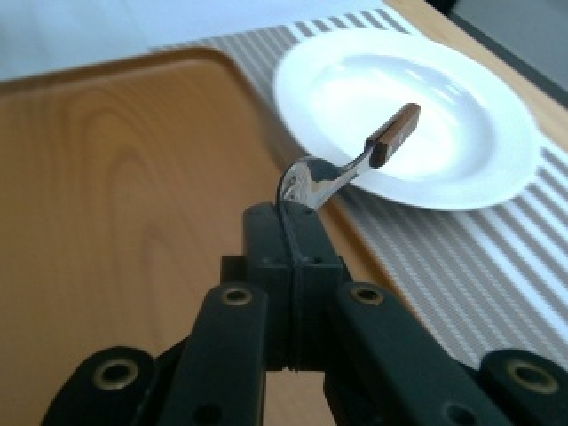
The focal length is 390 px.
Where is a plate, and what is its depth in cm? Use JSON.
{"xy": [473, 134], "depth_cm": 31.9}
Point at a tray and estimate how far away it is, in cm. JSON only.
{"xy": [70, 178], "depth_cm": 26.8}
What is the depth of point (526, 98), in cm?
38.8
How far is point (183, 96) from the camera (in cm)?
32.7
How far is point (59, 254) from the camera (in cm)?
23.5
